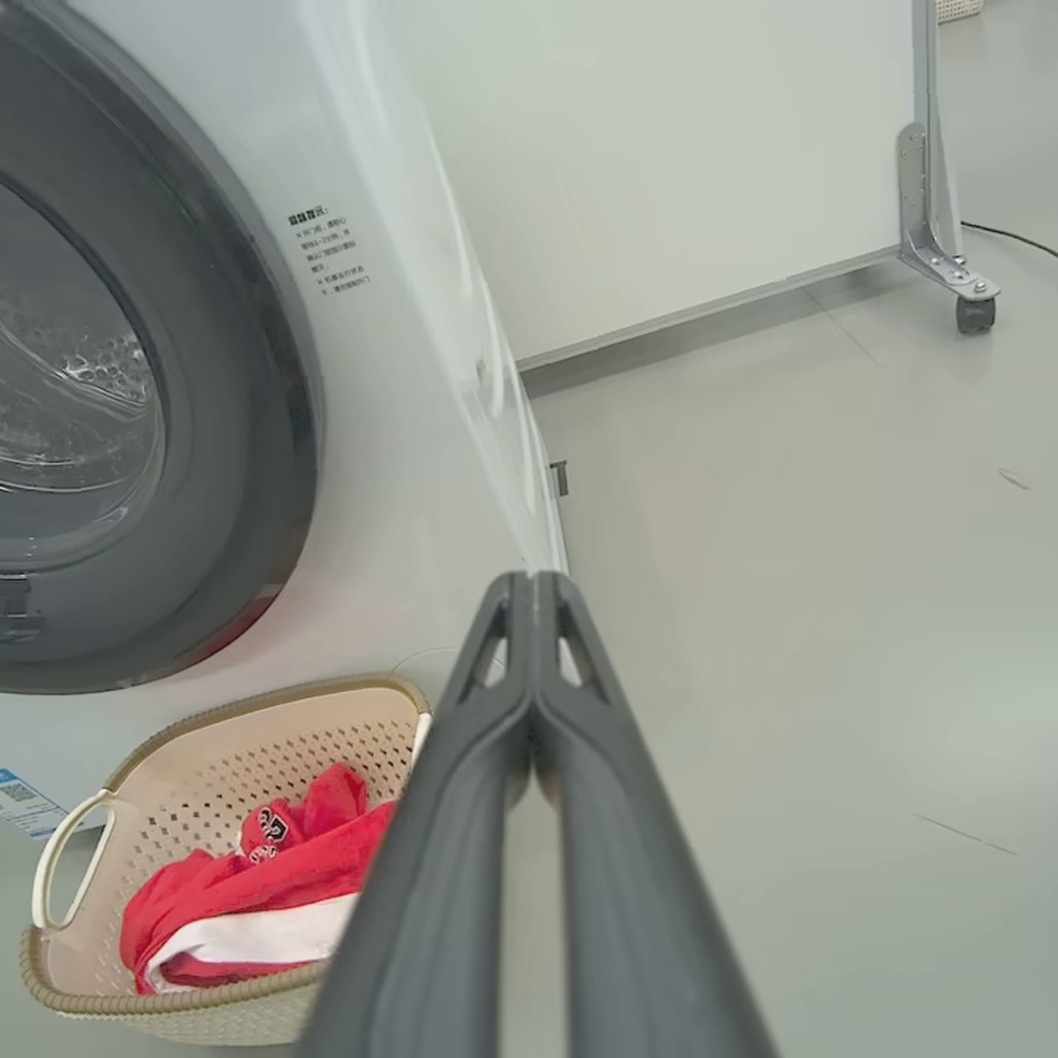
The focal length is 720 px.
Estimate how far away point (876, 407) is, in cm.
81.9
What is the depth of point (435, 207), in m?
0.54
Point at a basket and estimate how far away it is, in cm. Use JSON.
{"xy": [240, 758], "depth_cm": 58.1}
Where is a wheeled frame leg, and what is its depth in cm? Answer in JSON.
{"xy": [925, 254], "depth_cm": 93.6}
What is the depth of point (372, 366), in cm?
40.6
